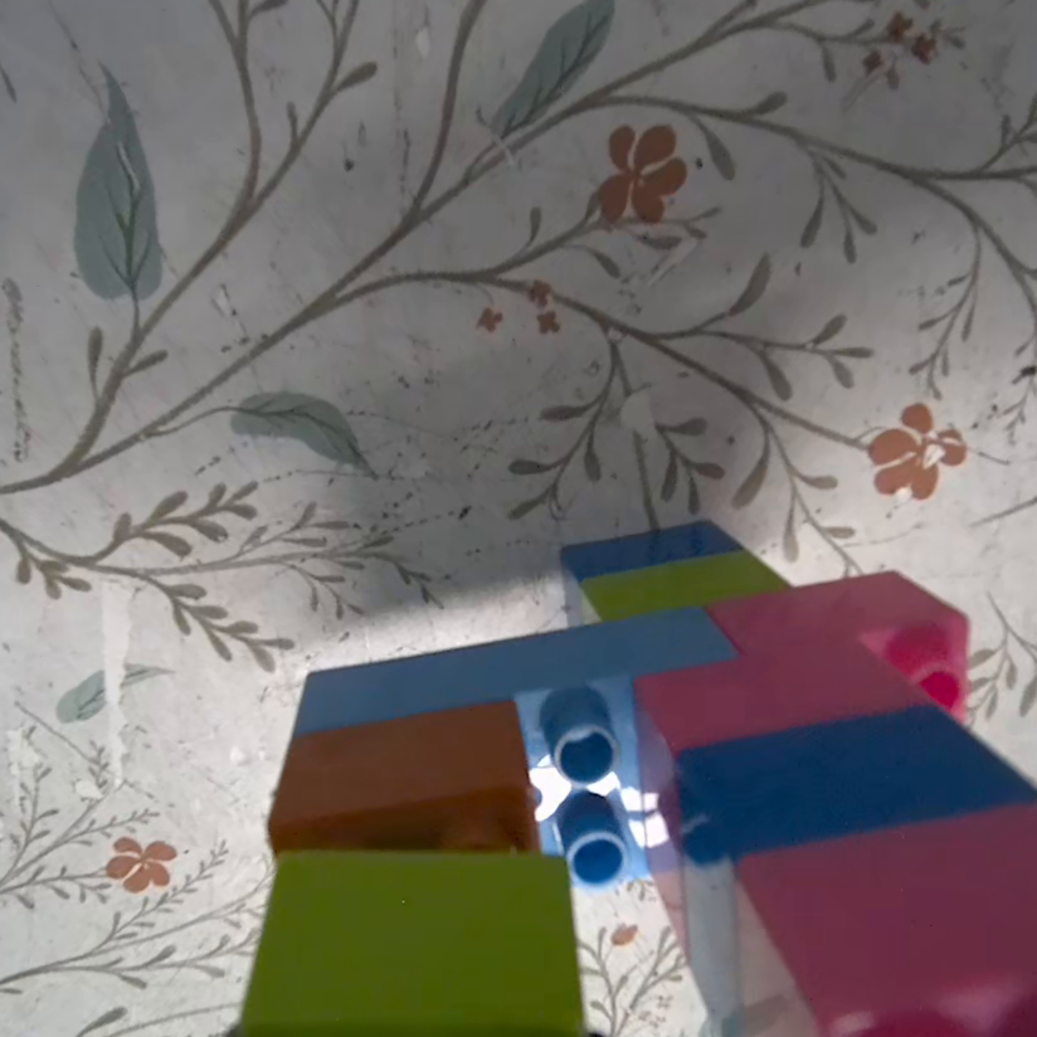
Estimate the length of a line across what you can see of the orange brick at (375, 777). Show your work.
True span ~ 3.1 cm
Opposite edges: (280, 777), (527, 777)
Span in the image = 527 - 280 = 247 px
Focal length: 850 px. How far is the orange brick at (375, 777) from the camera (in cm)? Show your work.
Distance from the camera = focal length * true span / span in the image = 850 * 3.1 / 247 = 10.7 cm
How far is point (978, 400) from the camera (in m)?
0.168
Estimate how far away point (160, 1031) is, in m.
0.198
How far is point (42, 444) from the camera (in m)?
0.154
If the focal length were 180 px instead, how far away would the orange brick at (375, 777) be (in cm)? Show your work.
Distance from the camera = focal length * true span / span in the image = 180 * 3.1 / 247 = 2.3 cm
